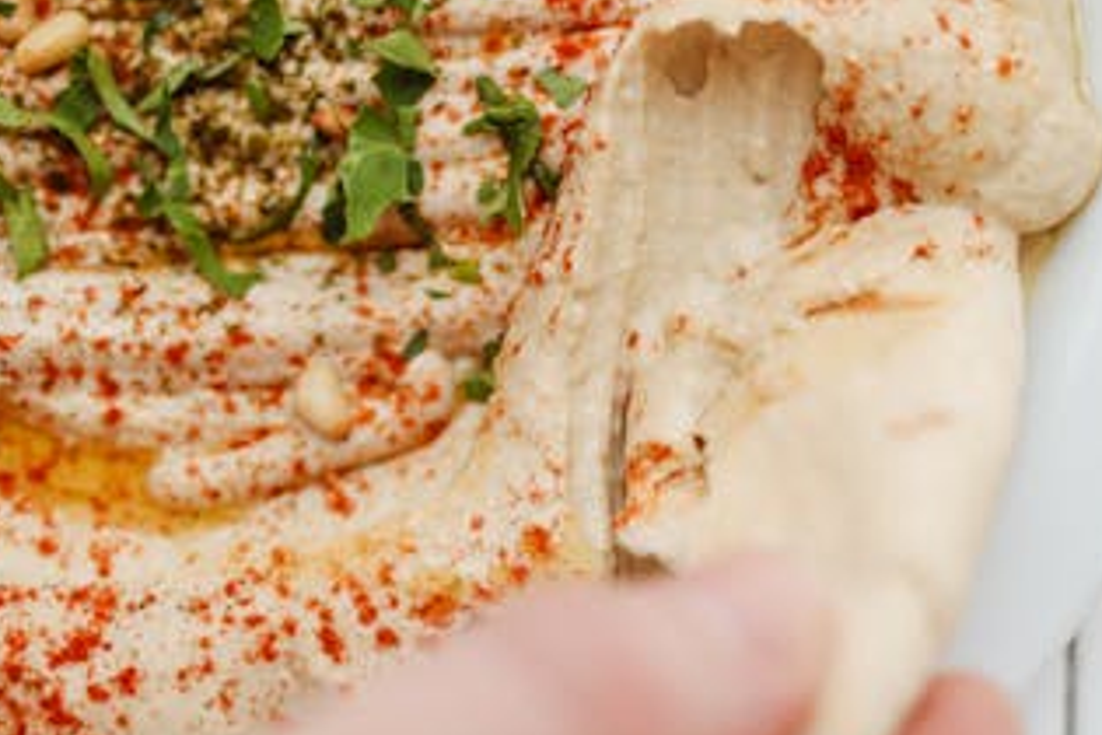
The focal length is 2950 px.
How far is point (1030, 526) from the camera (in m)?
0.276
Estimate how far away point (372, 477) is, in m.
0.296
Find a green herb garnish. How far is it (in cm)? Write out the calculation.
Pixel: (519, 152)
Edge pixels: (495, 82), (516, 232)
Apparent size = √((516 − 495)² + (232 − 82)²) = 151 px
Actual size ≈ 1.5 cm
Depth = focal length × actual size / apparent size = 2950 × 1.5 / 151 = 29.3 cm
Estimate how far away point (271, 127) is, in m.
0.297
